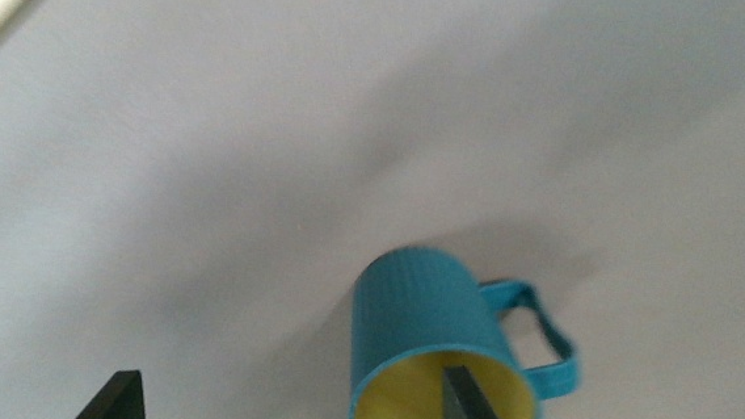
If the gripper moves 10 centimetres in the direction it points, is it still short of the cup at pixel x=422, y=314, or not?
no

Is the target, the cup at pixel x=422, y=314, left or right of where the fingers are?
right

